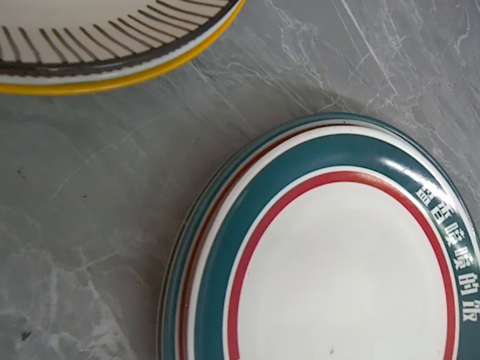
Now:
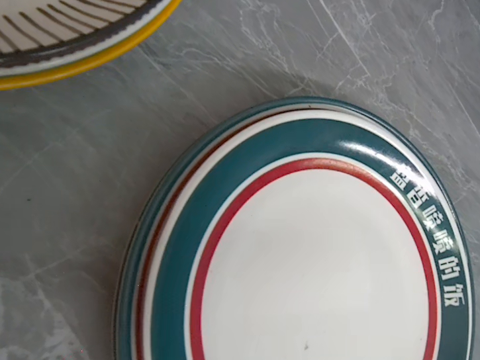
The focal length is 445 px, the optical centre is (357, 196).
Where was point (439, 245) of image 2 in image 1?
[459, 261]
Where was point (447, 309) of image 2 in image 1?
[465, 324]
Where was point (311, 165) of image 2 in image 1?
[344, 178]
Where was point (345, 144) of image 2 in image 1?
[376, 159]
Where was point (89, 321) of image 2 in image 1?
[133, 314]
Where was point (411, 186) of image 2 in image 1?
[435, 202]
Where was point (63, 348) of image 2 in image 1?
[108, 338]
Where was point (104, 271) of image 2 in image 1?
[148, 267]
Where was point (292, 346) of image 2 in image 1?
[319, 349]
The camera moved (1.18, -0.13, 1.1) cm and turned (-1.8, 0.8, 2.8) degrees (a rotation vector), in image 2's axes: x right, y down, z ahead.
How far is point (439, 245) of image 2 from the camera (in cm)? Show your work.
Same point in image 1: (459, 261)
Lens distortion: small
Corrected for the turn = (459, 261) rotated by (1.8, -0.8, -2.8) degrees = (455, 242)
Shift in x = 455 − 439 = 16 px
Pixels from centre = 455 − 357 = 98 px
Depth = (focal length × move right − pixels from centre × move ahead) / shift = (445 × 1.18 − 98 × 1.1) / 16 = (525.1 − 107.8) / 16 = 417.3 / 16 = 26.1 cm
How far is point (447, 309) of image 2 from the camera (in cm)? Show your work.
Same point in image 1: (465, 324)
Lens distortion: small, but non-square pixels can throw off triangulation
Estimated depth ≈ 26.2 cm
